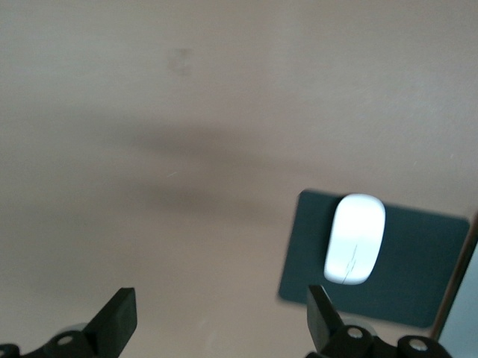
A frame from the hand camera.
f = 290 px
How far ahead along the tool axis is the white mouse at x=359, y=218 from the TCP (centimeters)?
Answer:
17.4 cm
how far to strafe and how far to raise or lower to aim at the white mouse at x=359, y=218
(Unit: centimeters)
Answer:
right 14.8 cm, up 0.5 cm
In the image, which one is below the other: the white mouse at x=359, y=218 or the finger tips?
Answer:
the finger tips
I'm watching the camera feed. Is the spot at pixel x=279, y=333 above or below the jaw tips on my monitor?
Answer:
below
